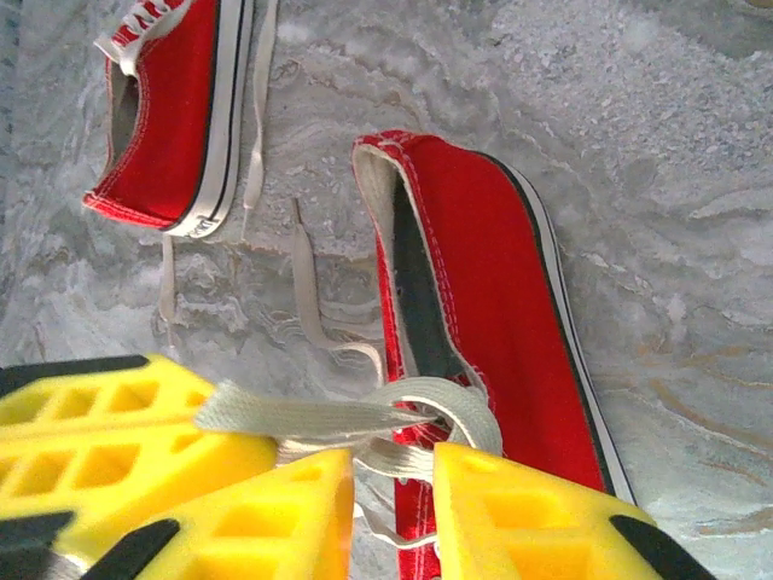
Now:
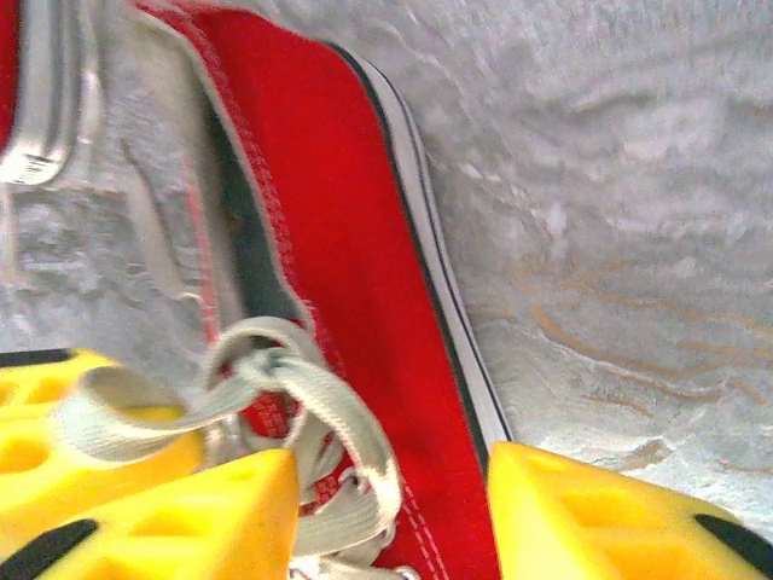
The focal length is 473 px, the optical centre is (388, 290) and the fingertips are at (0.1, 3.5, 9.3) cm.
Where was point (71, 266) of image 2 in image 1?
[221, 308]
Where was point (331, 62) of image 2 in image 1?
[494, 174]
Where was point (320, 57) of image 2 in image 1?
[486, 171]
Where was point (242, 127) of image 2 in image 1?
[427, 226]
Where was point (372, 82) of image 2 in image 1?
[524, 189]
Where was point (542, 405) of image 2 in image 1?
[660, 465]
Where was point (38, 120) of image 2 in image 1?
[212, 189]
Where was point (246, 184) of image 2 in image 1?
[428, 269]
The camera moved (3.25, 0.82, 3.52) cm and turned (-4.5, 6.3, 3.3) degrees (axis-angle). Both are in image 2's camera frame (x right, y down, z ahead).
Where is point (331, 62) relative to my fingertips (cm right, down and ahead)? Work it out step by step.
Same point in image 1: (494, 174)
Lens distortion: small
With the camera's turn undone = (494, 174) rotated by (4.5, -6.3, -3.3) degrees = (434, 132)
Parallax in x = 434 - 331 = 103 px
Pixels from centre = 434 - 388 = 46 px
Depth = (focal length * move right - pixels from centre * move ahead) / parallax = (473 * 3.25 - 46 * 3.52) / 103 = (1537.25 - 161.92) / 103 = 1375.33 / 103 = 13.4 cm
Right of the camera = (x - centre x) * depth / focal length = (331 - 388) * 13.4 / 473 = -1.6 cm
Down from the camera = (y - centre y) * depth / focal length = (62 - 290) * 13.4 / 473 = -6.5 cm
Offset = (right, down, depth) - fingertips = (-1.6, -6.5, 13.4) - (0.1, 3.5, 9.3) = (-1.7, -10.0, 4.1) cm
Is that point where the fingertips would close? no
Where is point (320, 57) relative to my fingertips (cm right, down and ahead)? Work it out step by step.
Same point in image 1: (486, 171)
Lens distortion: small
With the camera's turn undone = (486, 171) rotated by (4.5, -6.3, -3.3) degrees = (426, 129)
Parallax in x = 426 - 320 = 106 px
Pixels from centre = 426 - 388 = 38 px
Depth = (focal length * move right - pixels from centre * move ahead) / parallax = (473 * 3.25 - 38 * 3.52) / 106 = (1537.25 - 133.76) / 106 = 1403.49 / 106 = 13.2 cm
Right of the camera = (x - centre x) * depth / focal length = (320 - 388) * 13.2 / 473 = -1.9 cm
Down from the camera = (y - centre y) * depth / focal length = (57 - 290) * 13.2 / 473 = -6.5 cm
Offset = (right, down, depth) - fingertips = (-1.9, -6.5, 13.2) - (0.1, 3.5, 9.3) = (-2.0, -10.0, 3.9) cm
Is that point where the fingertips would close? no
